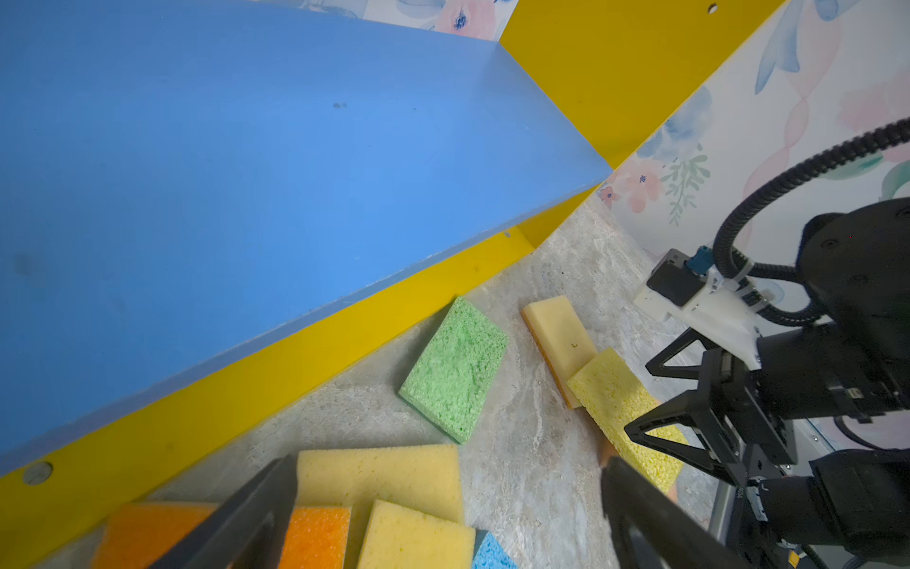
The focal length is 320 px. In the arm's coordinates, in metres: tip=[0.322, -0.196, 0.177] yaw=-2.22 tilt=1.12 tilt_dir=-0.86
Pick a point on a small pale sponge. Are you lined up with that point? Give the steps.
Small pale sponge: pixel (412, 540)
Spot straight below the gripper: (351, 507)
Error right in the image ≈ 0.036 m
Error up in the image ≈ -0.016 m
Image right, in the arm's axes = (cos(yaw), sin(yaw)) = (cos(-2.22), sin(-2.22)) = (-0.605, -0.797)
Image up, in the arm's axes = (-sin(yaw), cos(yaw)) = (0.797, -0.605)
Move = error right × image right + error up × image up = 0.036 × (-0.605, -0.797) + (-0.016) × (0.797, -0.605) = (-0.035, -0.019) m
New position = tip + move = (0.322, -0.196) + (-0.035, -0.019) = (0.287, -0.215) m
Distance to move = √((-0.035)² + (-0.019)²) = 0.040 m
Lined up (within 0.02 m)? 0.040 ≥ 0.02, so no
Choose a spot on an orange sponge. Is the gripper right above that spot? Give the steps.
Orange sponge: pixel (147, 528)
Spot straight below the gripper: (351, 507)
Error right in the image ≈ -0.101 m
Error up in the image ≈ -0.010 m
Image right, in the arm's axes = (cos(yaw), sin(yaw)) = (cos(-2.22), sin(-2.22)) = (-0.605, -0.797)
Image up, in the arm's axes = (-sin(yaw), cos(yaw)) = (0.797, -0.605)
Move = error right × image right + error up × image up = -0.101 × (-0.605, -0.797) + (-0.010) × (0.797, -0.605) = (0.053, 0.087) m
New position = tip + move = (0.322, -0.196) + (0.053, 0.087) = (0.375, -0.109) m
Distance to move = √(0.053² + 0.087²) = 0.102 m
Lined up (within 0.02 m)? 0.102 ≥ 0.02, so no
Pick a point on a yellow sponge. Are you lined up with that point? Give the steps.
Yellow sponge: pixel (412, 477)
Spot straight below the gripper: (351, 507)
Error right in the image ≈ 0.041 m
Error up in the image ≈ 0.017 m
Image right, in the arm's axes = (cos(yaw), sin(yaw)) = (cos(-2.22), sin(-2.22)) = (-0.605, -0.797)
Image up, in the arm's axes = (-sin(yaw), cos(yaw)) = (0.797, -0.605)
Move = error right × image right + error up × image up = 0.041 × (-0.605, -0.797) + 0.017 × (0.797, -0.605) = (-0.011, -0.043) m
New position = tip + move = (0.322, -0.196) + (-0.011, -0.043) = (0.311, -0.239) m
Distance to move = √((-0.011)² + (-0.043)²) = 0.044 m
Lined up (within 0.02 m)? 0.044 ≥ 0.02, so no
